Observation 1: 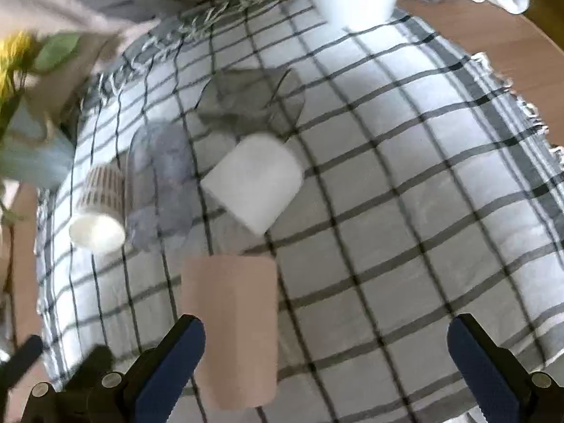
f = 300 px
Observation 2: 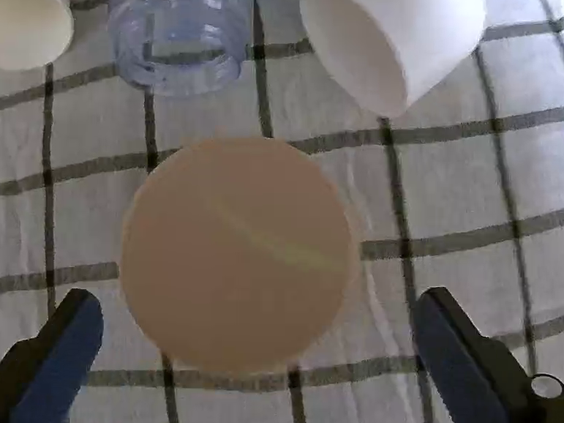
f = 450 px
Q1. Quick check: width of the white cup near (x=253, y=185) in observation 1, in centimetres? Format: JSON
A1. {"answer_cm": 6.4}

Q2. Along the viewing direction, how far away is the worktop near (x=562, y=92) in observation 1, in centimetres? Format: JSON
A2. {"answer_cm": 24.9}

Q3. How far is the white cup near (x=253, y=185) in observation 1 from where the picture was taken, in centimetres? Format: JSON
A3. {"answer_cm": 20.9}

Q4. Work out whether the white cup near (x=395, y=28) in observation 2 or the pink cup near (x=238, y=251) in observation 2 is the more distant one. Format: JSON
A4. {"answer": "white cup"}

